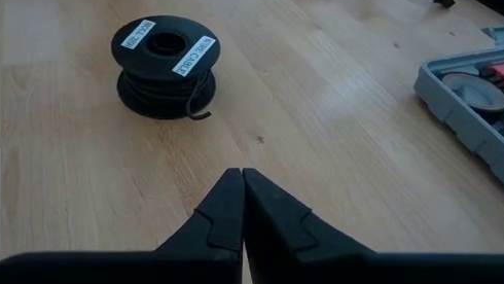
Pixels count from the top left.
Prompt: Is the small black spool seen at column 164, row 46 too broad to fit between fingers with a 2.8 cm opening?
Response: Yes.

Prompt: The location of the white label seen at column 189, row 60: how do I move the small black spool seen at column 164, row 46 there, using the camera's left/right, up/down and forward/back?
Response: Right: 1.7 cm, down: 1.1 cm and back: 1.4 cm.

